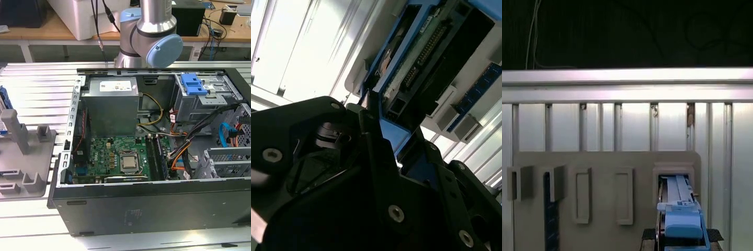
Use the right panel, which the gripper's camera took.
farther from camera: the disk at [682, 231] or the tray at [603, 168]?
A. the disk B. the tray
B

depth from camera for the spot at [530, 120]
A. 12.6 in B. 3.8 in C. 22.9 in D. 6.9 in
A

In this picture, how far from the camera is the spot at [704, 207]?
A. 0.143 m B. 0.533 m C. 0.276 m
C

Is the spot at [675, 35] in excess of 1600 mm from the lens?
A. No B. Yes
A

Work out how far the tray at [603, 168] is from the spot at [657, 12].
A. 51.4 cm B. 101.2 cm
B

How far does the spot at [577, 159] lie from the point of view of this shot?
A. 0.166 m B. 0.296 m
B

